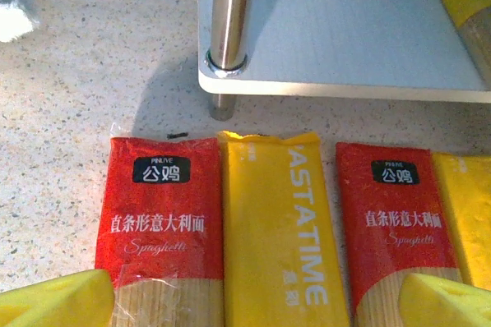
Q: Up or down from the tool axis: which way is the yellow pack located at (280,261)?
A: Move down.
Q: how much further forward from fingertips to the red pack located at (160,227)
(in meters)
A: Approximately 0.102 meters.
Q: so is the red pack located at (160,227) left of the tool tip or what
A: Yes.
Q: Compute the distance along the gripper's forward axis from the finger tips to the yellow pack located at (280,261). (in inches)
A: I'd say 3.9 inches.
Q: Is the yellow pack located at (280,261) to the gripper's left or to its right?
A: Right, no doubt.
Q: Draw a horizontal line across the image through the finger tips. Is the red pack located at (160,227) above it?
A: Yes.
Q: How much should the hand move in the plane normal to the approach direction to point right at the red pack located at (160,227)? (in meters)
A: Move the gripper 0.062 meters left and 0.054 meters down.
